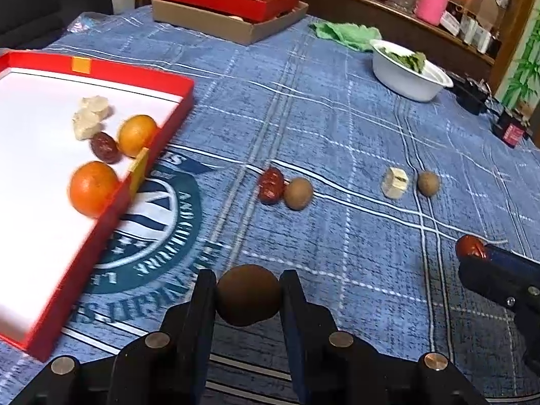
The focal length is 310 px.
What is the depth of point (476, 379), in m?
0.139
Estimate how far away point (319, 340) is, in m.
0.081
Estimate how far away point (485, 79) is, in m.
0.656
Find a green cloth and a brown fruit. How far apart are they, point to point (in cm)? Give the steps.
Green cloth: at (356, 37), depth: about 54.4 cm
Brown fruit: at (248, 293), depth: about 10.7 cm
Difference in the image plane: about 43.0 cm
Depth difference = 54.4 - 10.7 = 43.7 cm
Total distance = sqrt(difference in the image plane^2 + depth difference^2) = sqrt(43.0^2 + 43.7^2) = 61.3 cm
